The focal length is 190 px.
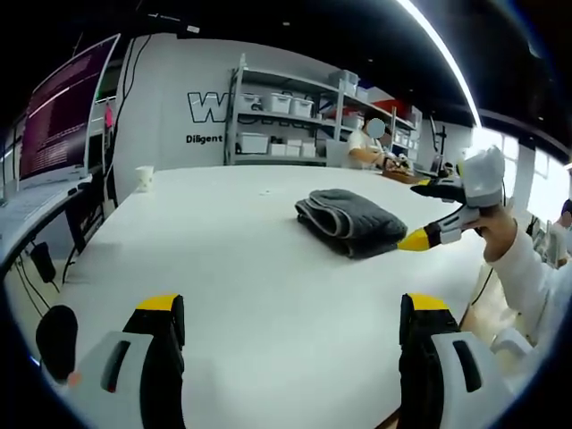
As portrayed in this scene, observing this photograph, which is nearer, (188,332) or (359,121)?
(188,332)

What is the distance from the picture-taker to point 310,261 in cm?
28.1

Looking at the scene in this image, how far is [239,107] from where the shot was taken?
1979 mm

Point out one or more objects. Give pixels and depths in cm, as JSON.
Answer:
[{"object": "white table", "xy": [223, 268], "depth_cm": 24.2}, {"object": "grey folded towel", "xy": [349, 222], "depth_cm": 28.5}]

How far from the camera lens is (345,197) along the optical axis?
1.313 feet

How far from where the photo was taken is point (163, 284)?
19.0cm

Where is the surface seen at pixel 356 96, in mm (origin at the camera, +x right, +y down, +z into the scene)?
(1126, -1999, 2615)

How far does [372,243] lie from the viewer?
1.033 ft

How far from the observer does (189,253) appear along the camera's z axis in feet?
0.86

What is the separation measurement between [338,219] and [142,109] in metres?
2.79

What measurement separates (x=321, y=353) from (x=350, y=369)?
0.03m

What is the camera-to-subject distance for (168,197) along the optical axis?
1.594ft

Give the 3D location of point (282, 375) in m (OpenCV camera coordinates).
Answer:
(-0.006, 0.134, 0.115)

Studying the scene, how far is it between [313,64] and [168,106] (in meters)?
2.50

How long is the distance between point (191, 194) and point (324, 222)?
1.395 feet

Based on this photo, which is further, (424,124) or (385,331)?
(424,124)

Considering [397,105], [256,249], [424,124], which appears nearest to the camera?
[256,249]

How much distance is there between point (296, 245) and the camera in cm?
32.2
